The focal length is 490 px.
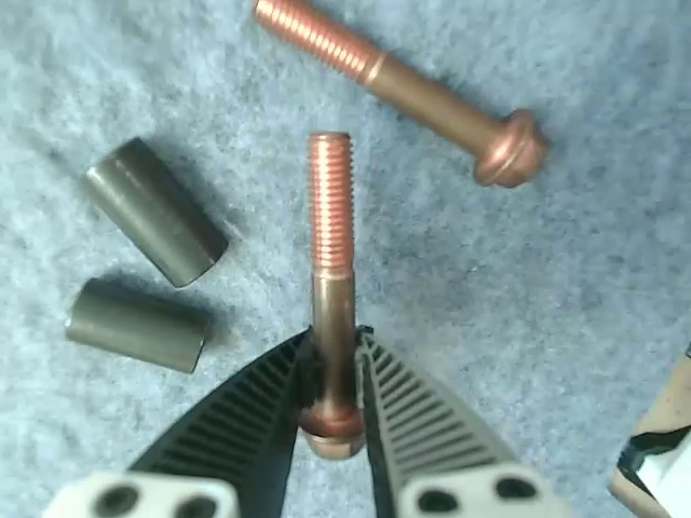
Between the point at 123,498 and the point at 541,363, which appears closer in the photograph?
the point at 123,498

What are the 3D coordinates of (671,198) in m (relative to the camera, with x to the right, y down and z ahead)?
(0.092, -0.017, 0.138)

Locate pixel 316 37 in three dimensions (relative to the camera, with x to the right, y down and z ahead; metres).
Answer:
(-0.006, -0.048, 0.106)

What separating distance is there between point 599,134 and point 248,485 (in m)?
0.12

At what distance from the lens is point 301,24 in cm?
10.5

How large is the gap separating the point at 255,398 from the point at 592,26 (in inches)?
4.52

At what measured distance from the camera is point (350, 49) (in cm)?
10.7

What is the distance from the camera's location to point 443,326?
0.15 metres

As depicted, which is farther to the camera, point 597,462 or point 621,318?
point 597,462

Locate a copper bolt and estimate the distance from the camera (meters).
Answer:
(332, 216), 0.103 meters

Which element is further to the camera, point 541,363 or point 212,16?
point 541,363

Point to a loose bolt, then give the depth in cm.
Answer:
(400, 86), 11.0 cm

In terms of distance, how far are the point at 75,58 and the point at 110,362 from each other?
3.40 inches

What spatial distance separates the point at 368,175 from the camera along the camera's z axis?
0.420 feet

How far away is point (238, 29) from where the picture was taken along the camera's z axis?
109mm

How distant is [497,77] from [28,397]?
0.542ft

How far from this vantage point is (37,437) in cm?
16.0

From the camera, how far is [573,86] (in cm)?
12.2

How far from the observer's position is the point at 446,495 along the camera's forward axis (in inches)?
2.82
